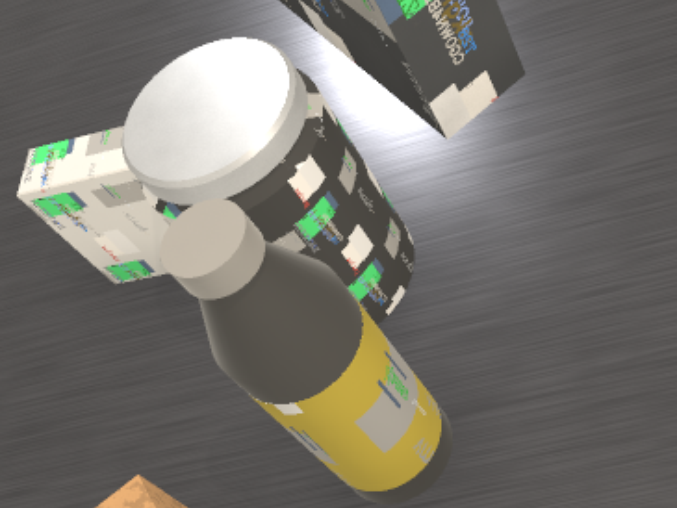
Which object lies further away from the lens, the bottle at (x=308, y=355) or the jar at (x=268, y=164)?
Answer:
jar
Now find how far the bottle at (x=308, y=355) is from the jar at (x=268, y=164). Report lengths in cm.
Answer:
9.0
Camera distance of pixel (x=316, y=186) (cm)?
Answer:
44.1
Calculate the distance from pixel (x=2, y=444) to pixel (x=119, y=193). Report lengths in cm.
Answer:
14.5
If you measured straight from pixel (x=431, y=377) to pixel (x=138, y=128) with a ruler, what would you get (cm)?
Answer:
16.3
